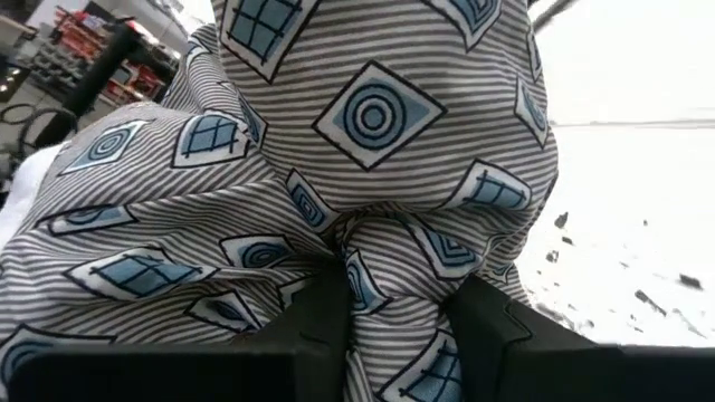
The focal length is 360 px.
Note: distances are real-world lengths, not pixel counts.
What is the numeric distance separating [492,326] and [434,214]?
27 mm

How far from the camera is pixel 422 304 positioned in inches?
3.11

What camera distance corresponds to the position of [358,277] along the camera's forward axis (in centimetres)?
8.0

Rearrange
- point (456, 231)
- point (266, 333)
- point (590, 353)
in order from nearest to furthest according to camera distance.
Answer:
point (590, 353), point (266, 333), point (456, 231)

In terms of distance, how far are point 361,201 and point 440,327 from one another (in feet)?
0.109

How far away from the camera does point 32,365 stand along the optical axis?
0.115ft

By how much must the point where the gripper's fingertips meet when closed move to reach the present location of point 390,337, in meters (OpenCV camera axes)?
(-0.004, 0.009, -0.032)

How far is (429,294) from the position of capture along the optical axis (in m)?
0.080

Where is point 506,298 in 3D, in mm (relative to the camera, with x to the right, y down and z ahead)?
(30, 20, 75)

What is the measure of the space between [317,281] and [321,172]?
0.084 feet

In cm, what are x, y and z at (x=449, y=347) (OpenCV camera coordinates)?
(2.0, 3.2, 8.0)

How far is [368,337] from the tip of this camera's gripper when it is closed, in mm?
34

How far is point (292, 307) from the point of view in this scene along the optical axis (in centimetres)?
7.1

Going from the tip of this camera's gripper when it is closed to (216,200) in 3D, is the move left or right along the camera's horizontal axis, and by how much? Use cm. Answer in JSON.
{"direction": "left", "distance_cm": 4.6}

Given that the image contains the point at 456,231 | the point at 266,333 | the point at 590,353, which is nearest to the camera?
the point at 590,353

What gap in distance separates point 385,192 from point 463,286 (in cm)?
2.7

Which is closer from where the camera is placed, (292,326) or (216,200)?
(292,326)

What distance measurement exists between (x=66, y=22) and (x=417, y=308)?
6.060 metres

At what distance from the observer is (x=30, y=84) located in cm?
444.2

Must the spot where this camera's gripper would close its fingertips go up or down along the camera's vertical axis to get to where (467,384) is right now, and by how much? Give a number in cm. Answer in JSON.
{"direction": "down", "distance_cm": 1.9}

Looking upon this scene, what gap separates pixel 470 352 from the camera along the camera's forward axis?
0.072 meters

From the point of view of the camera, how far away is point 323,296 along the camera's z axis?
7.6cm

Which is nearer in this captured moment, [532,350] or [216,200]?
[532,350]

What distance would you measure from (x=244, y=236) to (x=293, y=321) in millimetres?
36

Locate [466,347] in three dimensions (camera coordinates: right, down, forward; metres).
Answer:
(0.022, 0.030, 0.075)

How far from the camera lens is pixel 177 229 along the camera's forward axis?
94mm

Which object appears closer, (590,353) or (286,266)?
(590,353)
